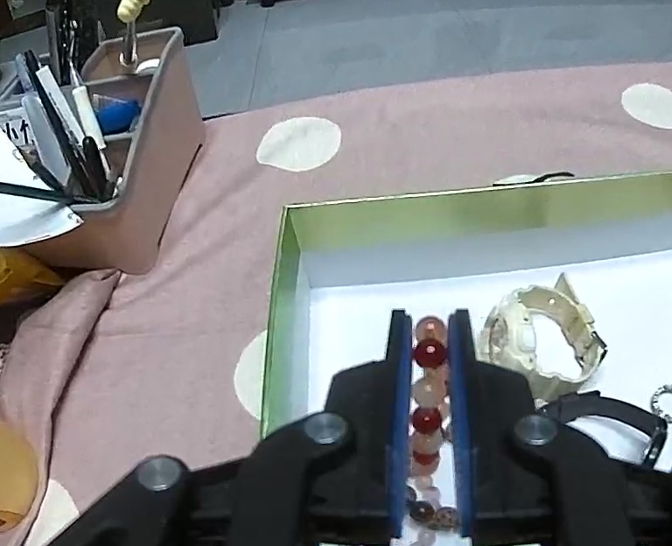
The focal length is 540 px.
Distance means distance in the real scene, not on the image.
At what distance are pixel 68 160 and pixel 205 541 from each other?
1.087ft

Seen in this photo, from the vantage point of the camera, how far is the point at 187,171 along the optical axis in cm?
43.5

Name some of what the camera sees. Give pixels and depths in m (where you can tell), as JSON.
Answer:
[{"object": "pen holder", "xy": [132, 172], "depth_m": 0.336}, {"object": "black watch", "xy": [611, 412], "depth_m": 0.243}, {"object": "small ring", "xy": [669, 403]}, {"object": "cream watch", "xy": [545, 333]}]

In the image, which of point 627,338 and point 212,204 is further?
point 212,204

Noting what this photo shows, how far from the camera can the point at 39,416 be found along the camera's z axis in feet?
0.950

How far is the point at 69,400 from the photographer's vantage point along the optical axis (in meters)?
0.308

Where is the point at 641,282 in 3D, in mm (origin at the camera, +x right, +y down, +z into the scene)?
(190, 11, 300)

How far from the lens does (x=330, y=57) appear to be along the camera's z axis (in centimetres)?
140.5

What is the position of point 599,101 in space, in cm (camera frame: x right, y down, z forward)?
(23.7, -15.2, 42.5)

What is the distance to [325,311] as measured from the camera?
326 mm

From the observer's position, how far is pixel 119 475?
0.275 m

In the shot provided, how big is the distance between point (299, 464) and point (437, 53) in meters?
1.449

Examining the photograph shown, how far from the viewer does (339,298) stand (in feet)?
1.084

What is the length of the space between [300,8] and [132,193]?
1523 mm

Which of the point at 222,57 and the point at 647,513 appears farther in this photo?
the point at 222,57

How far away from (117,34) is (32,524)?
161.4cm

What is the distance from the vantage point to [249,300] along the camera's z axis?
342mm

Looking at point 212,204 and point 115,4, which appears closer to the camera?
point 212,204
